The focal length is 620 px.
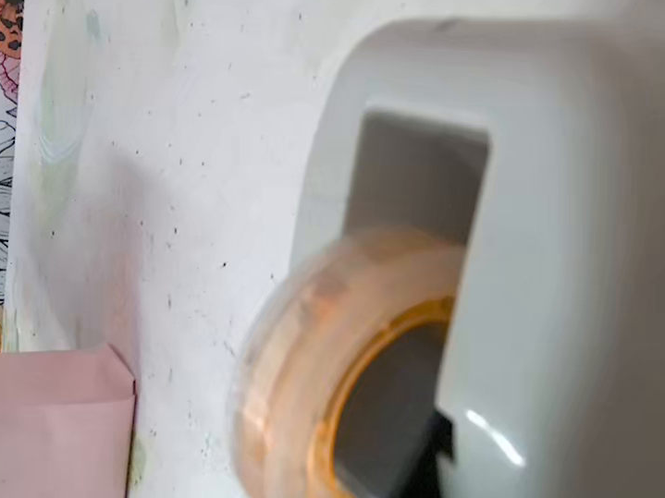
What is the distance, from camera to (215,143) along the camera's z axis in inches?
9.71

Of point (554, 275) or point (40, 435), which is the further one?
point (40, 435)

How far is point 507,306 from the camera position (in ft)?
0.191

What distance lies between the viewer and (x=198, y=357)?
0.253 metres

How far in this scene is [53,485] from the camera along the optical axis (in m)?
0.308

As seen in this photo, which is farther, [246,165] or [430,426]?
[246,165]

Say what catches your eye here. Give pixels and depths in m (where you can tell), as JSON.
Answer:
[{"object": "tape dispenser", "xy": [662, 238]}, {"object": "tape roll", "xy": [327, 412], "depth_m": 0.072}]

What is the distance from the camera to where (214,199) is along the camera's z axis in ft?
0.810

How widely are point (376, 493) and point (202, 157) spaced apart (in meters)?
0.206

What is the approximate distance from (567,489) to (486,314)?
17mm

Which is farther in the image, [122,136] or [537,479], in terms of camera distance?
[122,136]

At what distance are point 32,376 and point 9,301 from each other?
0.532m

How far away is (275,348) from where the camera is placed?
0.249 feet

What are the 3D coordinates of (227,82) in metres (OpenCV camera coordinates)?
(-0.041, -0.059, 0.240)

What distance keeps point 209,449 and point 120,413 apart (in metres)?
0.096

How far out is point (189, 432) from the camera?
10.26 inches

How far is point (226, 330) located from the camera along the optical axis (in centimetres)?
23.3

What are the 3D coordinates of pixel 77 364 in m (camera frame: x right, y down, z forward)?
(-0.141, 0.060, 0.342)
